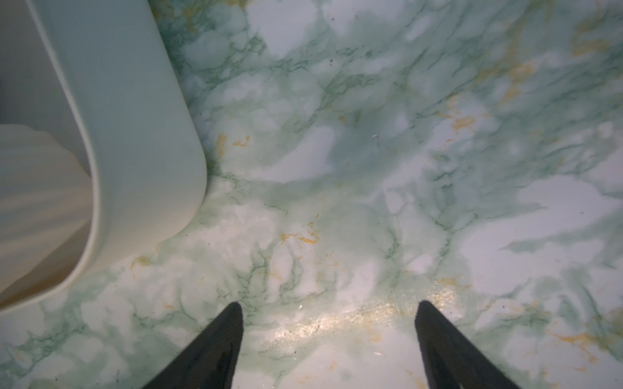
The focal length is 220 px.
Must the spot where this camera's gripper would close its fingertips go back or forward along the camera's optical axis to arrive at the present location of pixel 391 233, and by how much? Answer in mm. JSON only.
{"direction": "forward", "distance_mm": 51}

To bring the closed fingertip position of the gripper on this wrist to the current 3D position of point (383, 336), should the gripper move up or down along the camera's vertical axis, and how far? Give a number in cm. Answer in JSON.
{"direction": "down", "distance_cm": 4.4}

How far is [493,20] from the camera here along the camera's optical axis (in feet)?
0.42

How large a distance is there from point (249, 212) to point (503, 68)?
0.18 metres

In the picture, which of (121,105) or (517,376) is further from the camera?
(517,376)

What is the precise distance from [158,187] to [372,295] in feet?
0.47

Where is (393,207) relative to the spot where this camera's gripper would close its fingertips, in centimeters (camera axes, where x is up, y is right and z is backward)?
(4.0, 4.7, -4.9)

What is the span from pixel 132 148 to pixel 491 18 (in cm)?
20.3

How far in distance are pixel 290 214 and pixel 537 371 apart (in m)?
0.19

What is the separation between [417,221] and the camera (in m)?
0.14

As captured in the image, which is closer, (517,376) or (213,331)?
(213,331)

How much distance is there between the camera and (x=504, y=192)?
0.440 ft

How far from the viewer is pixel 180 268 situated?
172 millimetres

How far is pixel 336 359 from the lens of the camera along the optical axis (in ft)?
0.52

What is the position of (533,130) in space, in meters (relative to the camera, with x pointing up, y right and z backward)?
(0.034, 0.126, -0.129)

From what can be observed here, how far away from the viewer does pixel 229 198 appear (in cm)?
16.1

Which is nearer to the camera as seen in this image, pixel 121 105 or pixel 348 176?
pixel 121 105

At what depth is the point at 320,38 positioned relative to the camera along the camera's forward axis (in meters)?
0.14

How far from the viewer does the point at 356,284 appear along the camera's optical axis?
0.499 ft

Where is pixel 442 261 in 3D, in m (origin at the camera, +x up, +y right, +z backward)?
(-0.043, 0.078, -0.143)

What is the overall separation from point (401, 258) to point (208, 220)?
0.14m

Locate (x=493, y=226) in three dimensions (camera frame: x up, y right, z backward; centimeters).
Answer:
(-2.1, 10.7, -13.7)

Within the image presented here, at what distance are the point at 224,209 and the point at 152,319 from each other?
11.1 cm

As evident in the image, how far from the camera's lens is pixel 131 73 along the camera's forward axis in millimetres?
107

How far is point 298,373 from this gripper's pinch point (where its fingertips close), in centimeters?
10.6
